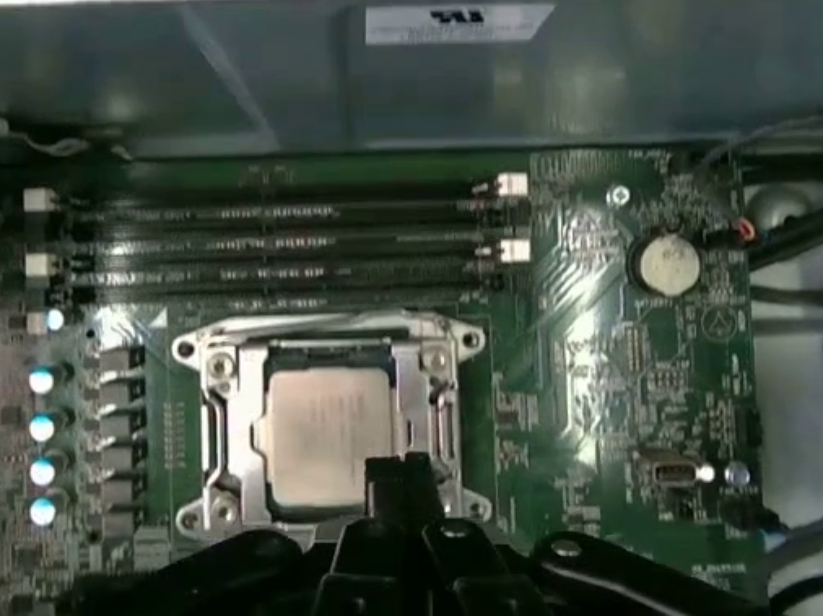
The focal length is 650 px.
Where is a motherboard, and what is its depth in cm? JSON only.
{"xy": [100, 355], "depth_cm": 20.6}
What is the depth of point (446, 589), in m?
0.095
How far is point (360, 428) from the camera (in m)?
0.204
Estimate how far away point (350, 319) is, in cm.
21.1
